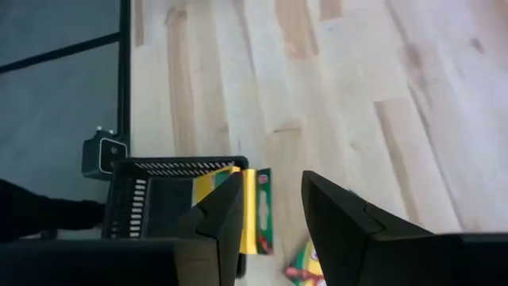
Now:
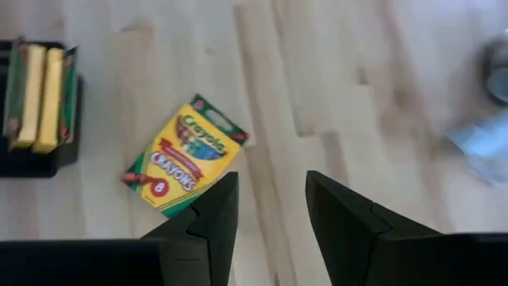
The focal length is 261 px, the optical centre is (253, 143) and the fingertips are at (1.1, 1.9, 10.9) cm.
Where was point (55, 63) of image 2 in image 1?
[251, 181]
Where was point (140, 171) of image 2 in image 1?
[301, 267]
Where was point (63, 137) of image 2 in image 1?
[266, 250]
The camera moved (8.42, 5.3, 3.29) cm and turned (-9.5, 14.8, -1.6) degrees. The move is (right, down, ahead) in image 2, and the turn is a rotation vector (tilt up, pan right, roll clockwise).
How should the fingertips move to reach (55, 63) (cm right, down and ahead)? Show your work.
In image 1: (251, 181)
Lens distortion: small
Corrected for the turn = (251, 181) rotated by (9.5, -14.8, 1.6) degrees = (182, 137)
Disparity in x = 182 - 55 = 127 px
Pixels from centre = 182 - 253 = -71 px
Depth = (focal length * move right - pixels from centre * move ahead) / disparity = (261 * 8.42 - (-71) * 3.29) / 127 = (2197.62 - (-233.59)) / 127 = 2431.21 / 127 = 19.1 cm
Right of the camera: about -14.8 cm
Down from the camera: about -5.9 cm
Offset = (right, down, depth) - fingertips = (-14.8, -5.9, 19.1) - (1.1, 1.9, 10.9) = (-15.9, -7.8, 8.2) cm
Between the fingers? no
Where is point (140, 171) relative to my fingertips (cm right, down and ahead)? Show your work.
In image 1: (301, 267)
Lens distortion: small
Corrected for the turn = (301, 267) rotated by (9.5, -14.8, 1.6) degrees = (229, 216)
Disparity in x = 229 - 140 = 89 px
Pixels from centre = 229 - 253 = -24 px
Depth = (focal length * move right - pixels from centre * move ahead) / disparity = (261 * 8.42 - (-24) * 3.29) / 89 = (2197.62 - (-78.96)) / 89 = 2276.58 / 89 = 25.6 cm
Right of the camera = (x - centre x) * depth / focal length = (140 - 253) * 25.6 / 261 = -11.1 cm
Down from the camera = (y - centre y) * depth / focal length = (171 - 143) * 25.6 / 261 = 2.7 cm
Offset = (right, down, depth) - fingertips = (-11.1, 2.7, 25.6) - (1.1, 1.9, 10.9) = (-12.2, 0.8, 14.7) cm
Between the fingers? no
